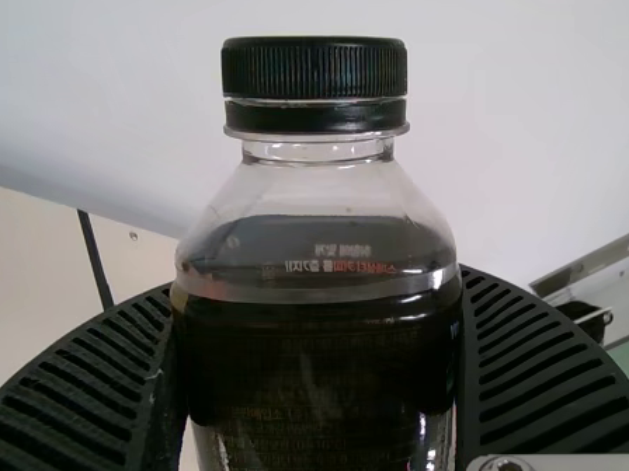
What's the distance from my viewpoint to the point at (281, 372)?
In this image, the depth of the point at (281, 372) is roughly 9.7 cm.
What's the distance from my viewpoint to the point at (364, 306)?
In this image, the depth of the point at (364, 306) is roughly 9.5 cm.
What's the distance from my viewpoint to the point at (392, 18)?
In this image, the depth of the point at (392, 18) is roughly 68.5 cm.
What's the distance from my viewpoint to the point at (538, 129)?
In this image, the depth of the point at (538, 129) is roughly 101.7 cm.
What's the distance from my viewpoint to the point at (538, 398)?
In this image, the depth of the point at (538, 398) is roughly 8.2 cm.
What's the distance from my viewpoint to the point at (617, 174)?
In this image, the depth of the point at (617, 174) is roughly 134.3 cm.
